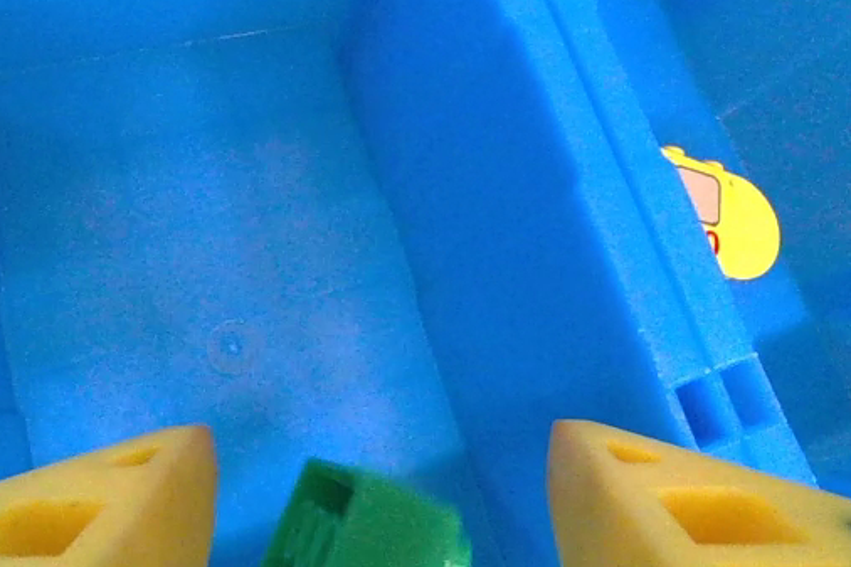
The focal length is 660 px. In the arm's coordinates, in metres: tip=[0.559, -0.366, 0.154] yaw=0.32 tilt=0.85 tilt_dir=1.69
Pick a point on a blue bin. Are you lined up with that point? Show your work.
Blue bin: at (251, 121)
Where the gripper would land if it went straight down: (316, 466)
Error right in the picture ≈ -0.020 m
Error up in the picture ≈ 0.115 m
Picture right, in the arm's axes = (cos(yaw), sin(yaw)) = (cos(0.32), sin(0.32)) = (0.949, 0.315)
Picture up, in the arm's axes = (-sin(yaw), cos(yaw)) = (-0.315, 0.949)
Move = error right × picture right + error up × picture up = -0.020 × (0.949, 0.315) + 0.115 × (-0.315, 0.949) = (-0.055, 0.103) m
New position = tip + move = (0.559, -0.366) + (-0.055, 0.103) = (0.504, -0.263) m
Length of the move = √((-0.055)² + 0.103²) = 0.117 m
Lined up (within 0.02 m)? 0.117 ≥ 0.02, so no
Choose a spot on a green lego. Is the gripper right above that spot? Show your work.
Green lego: at (364, 545)
Where the gripper would land if it went straight down: (316, 466)
Error right in the picture ≈ 0.003 m
Error up in the picture ≈ -0.013 m
Picture right, in the arm's axes = (cos(yaw), sin(yaw)) = (cos(0.32), sin(0.32)) = (0.949, 0.315)
Picture up, in the arm's axes = (-sin(yaw), cos(yaw)) = (-0.315, 0.949)
Move = error right × picture right + error up × picture up = 0.003 × (0.949, 0.315) + (-0.013) × (-0.315, 0.949) = (0.007, -0.011) m
New position = tip + move = (0.559, -0.366) + (0.007, -0.011) = (0.566, -0.377) m
Length of the move = √(0.007² + (-0.011)²) = 0.013 m
Lined up (within 0.02 m)? 0.013 < 0.02, so yes
